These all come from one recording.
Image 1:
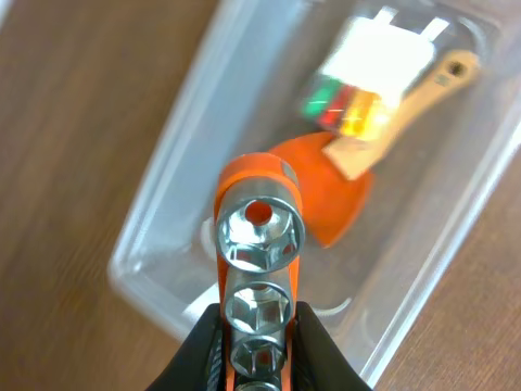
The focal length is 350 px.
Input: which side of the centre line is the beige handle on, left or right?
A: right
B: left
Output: A: right
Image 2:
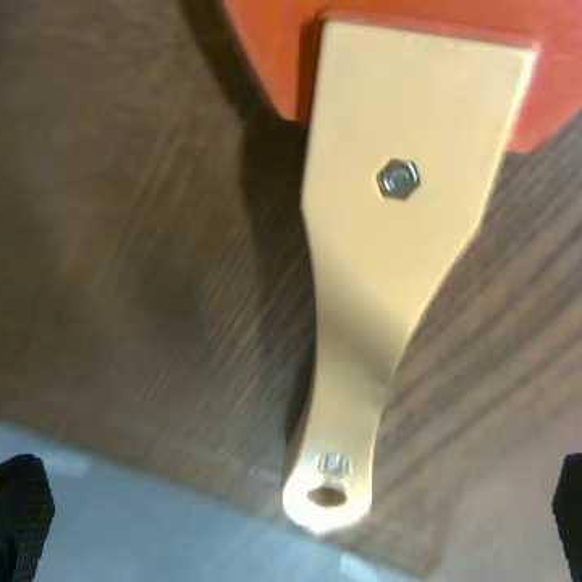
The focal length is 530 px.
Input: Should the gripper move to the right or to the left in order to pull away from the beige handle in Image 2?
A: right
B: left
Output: B: left
